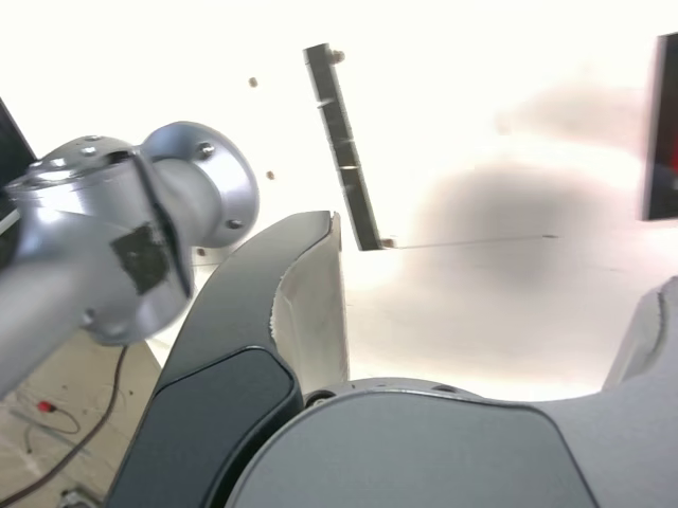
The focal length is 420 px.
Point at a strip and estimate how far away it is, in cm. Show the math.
Pixel: (345, 148)
Edges: (316, 46), (370, 250)
Size in pixels = √((370 - 316)² + (250 - 46)²) = 211 px
True size ≈ 14.9 cm
Depth = focal length · true size / size in pixels = 420 · 14.9 / 211 = 29.7 cm
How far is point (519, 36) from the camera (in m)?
0.227
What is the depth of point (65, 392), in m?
2.118
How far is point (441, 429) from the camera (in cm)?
5.4
